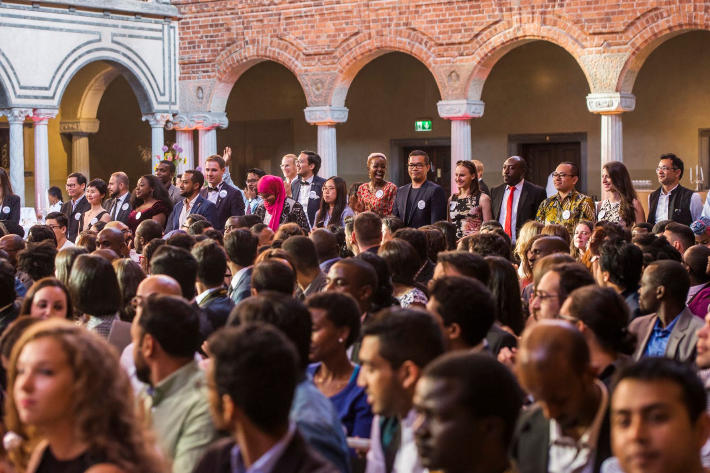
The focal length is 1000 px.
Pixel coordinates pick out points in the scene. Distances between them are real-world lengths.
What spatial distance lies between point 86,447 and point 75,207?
25.0ft

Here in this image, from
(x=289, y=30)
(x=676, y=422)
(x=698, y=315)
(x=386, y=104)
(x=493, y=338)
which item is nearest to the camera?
(x=676, y=422)

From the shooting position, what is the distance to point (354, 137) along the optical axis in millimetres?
18622

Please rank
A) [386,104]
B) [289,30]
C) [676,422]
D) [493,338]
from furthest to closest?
1. [386,104]
2. [289,30]
3. [493,338]
4. [676,422]

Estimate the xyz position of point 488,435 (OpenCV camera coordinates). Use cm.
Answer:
(29, 43, 219)

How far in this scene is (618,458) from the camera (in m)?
2.22

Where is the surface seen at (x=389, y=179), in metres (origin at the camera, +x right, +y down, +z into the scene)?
(0.62, -1.04, 18.33)

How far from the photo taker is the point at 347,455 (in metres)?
2.76

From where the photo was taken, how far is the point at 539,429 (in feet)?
8.73

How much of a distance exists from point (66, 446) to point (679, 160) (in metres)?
7.09

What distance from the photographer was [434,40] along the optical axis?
561 inches

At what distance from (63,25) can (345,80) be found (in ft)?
13.8

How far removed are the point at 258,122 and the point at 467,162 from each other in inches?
446

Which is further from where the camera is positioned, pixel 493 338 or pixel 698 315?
pixel 698 315

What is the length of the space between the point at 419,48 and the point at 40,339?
12.4m

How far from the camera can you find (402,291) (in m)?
5.07

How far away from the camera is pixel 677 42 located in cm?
1551

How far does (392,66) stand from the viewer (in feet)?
59.2

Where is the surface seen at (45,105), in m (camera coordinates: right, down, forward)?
(-4.49, -1.90, 14.54)

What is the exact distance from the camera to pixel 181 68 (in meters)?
16.1

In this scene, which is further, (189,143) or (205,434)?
(189,143)

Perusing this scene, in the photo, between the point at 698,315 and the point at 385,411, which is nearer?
the point at 385,411

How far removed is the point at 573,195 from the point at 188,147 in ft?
31.3
